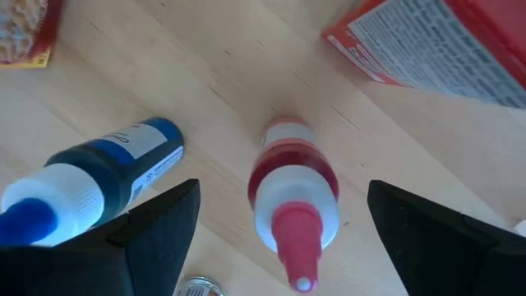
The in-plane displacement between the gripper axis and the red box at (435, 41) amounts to 1.1 inches right and 2.2 inches up.
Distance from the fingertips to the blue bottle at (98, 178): 2.9 inches.
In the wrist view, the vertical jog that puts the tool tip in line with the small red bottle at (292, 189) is 0.6 inches up.
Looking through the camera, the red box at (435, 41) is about 2.3 inches away.
